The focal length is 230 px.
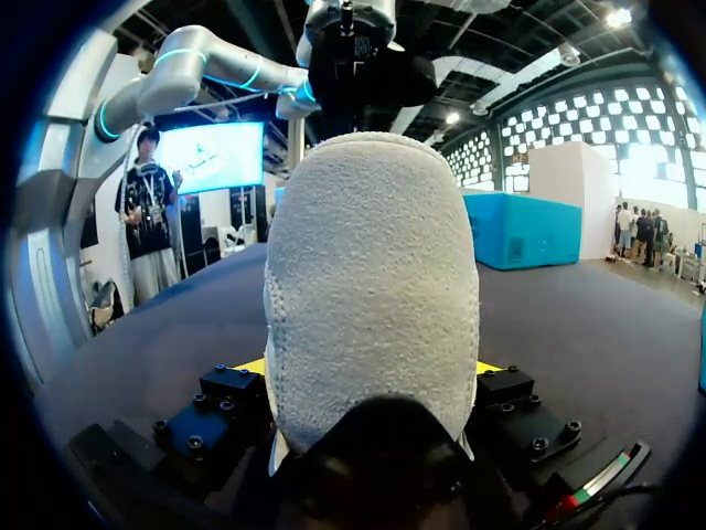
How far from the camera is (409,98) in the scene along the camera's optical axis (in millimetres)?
169

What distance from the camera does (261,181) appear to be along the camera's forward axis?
72.32 inches

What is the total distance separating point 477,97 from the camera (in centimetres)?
435.8

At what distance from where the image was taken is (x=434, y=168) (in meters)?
0.061

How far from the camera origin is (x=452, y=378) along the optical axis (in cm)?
5.4

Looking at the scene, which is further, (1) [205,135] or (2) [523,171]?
(2) [523,171]

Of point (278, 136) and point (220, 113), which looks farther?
point (278, 136)

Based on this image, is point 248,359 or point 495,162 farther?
point 495,162

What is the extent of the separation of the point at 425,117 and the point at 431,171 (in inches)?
298.19

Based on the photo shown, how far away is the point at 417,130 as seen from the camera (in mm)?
6280

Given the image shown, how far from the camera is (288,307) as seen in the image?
0.055 metres

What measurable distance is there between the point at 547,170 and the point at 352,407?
19.514 ft

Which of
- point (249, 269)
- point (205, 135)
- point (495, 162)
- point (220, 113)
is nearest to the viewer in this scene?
point (249, 269)

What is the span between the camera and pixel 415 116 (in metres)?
5.662

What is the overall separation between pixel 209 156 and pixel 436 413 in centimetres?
226.2

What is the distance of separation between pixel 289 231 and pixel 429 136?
787.1cm

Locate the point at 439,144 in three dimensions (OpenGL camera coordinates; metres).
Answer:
(2.304, 4.110, -6.445)

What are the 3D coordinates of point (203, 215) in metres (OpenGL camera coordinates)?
(-2.280, 0.771, -2.564)

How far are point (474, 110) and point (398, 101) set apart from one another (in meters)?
6.875

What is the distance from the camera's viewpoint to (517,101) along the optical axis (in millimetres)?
3911

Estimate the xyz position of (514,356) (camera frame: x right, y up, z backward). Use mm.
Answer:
(117, -67, -150)

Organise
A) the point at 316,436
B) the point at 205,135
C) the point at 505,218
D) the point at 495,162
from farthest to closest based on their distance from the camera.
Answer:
the point at 495,162
the point at 205,135
the point at 505,218
the point at 316,436

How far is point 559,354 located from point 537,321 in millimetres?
63
